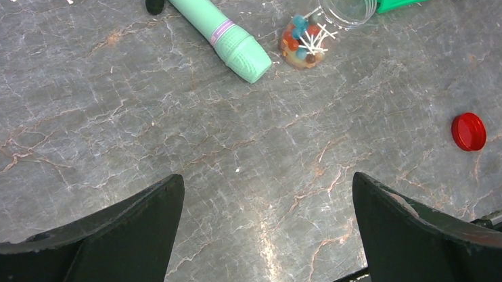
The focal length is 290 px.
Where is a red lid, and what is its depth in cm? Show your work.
Location: (467, 128)
Edge pixels: (461, 115), (476, 150)
Size in the image = sqrt((476 - 461)^2 + (150 - 115)^2) = 38 px
Actual size: about 6.3 cm
Depth = focal length * actual size / size in the image = 290 * 6.3 / 38 = 48.1 cm
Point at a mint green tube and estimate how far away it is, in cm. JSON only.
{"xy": [239, 49], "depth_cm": 32.2}
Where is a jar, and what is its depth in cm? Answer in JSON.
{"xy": [338, 9], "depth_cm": 29.4}
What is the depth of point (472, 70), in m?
0.519
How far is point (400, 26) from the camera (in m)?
0.476
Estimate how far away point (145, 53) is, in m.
0.327
